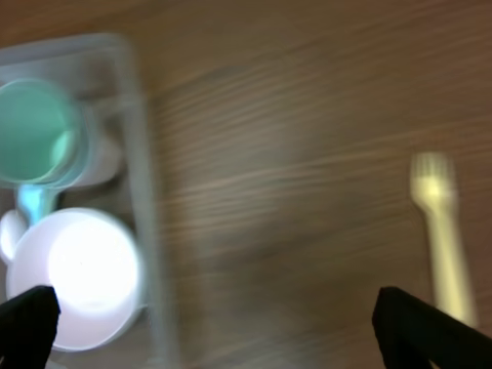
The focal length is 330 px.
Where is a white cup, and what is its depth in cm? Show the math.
Location: (75, 254)
Endpoints: (58, 212), (91, 347)
Apparent size = √((91 − 58)² + (347 − 212)²) = 139 px
Real size ≈ 12.4 cm
Distance from the camera = focal length × real size / apparent size = 330 × 12.4 / 139 = 29.4 cm
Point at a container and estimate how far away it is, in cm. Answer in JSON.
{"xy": [84, 62], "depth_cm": 36.0}
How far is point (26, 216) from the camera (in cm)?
33.9
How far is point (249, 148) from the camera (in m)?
0.334
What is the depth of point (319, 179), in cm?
32.4
